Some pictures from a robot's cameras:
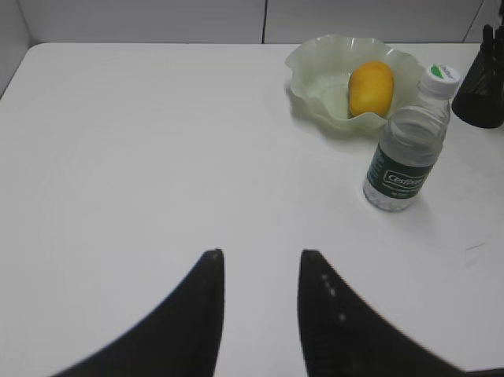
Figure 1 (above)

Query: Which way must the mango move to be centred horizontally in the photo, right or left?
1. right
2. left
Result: 2. left
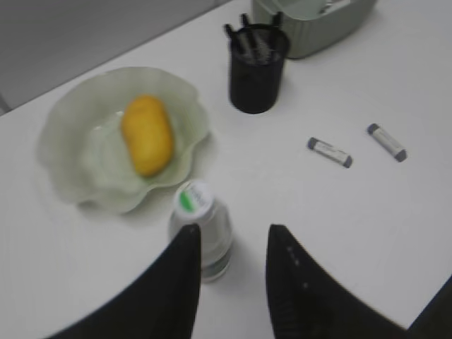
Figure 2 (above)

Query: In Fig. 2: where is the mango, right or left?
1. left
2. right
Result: 1. left
